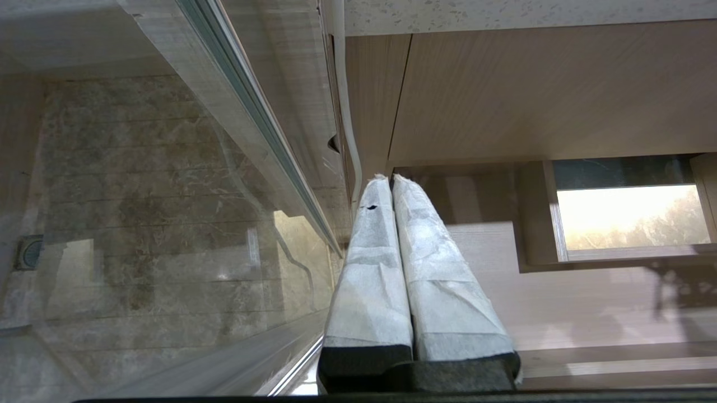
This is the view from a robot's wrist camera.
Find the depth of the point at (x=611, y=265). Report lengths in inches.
~28.1 in
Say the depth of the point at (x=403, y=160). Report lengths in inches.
~20.4 in
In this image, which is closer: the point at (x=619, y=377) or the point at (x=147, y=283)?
the point at (x=619, y=377)
